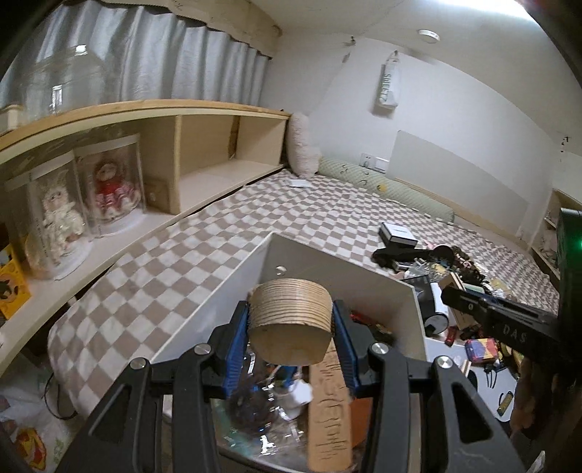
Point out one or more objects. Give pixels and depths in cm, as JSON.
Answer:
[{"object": "carved wooden stick", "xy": [329, 410], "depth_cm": 18.4}, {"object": "wooden shelf", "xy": [203, 163], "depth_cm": 88.3}, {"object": "open white box", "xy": [225, 291], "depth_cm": 25.3}]

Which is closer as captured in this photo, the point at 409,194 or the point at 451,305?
the point at 451,305

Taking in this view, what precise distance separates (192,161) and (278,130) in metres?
0.439

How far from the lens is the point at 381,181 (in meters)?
1.158

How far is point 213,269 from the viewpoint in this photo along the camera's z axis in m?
0.418

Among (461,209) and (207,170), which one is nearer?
(207,170)

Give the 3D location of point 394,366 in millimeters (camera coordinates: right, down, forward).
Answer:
(38, 42, 65)

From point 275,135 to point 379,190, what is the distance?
24.94 inches

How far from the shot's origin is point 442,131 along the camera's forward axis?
3.146 feet

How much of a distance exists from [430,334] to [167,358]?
18.93 inches

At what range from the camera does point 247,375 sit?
194mm

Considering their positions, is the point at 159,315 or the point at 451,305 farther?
the point at 159,315

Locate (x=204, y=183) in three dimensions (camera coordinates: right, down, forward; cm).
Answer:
(-29.9, -23.5, 72.7)

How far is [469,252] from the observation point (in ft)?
2.616

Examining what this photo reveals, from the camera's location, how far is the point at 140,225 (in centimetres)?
44.1

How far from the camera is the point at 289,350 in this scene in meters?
0.107

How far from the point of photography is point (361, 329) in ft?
0.297

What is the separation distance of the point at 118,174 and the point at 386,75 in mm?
1312
